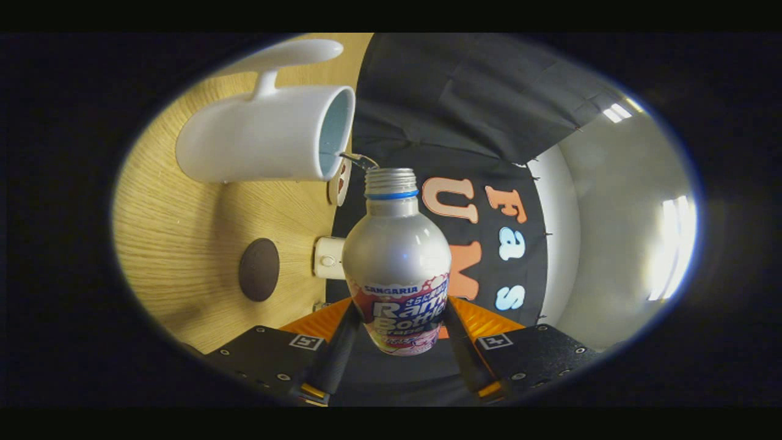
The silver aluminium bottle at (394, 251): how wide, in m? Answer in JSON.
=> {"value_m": 0.06}
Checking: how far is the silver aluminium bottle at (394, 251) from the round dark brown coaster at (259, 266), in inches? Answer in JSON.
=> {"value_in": 7}
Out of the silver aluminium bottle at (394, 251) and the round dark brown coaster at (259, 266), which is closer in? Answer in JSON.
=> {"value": "silver aluminium bottle"}
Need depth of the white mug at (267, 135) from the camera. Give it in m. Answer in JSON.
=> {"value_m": 0.08}
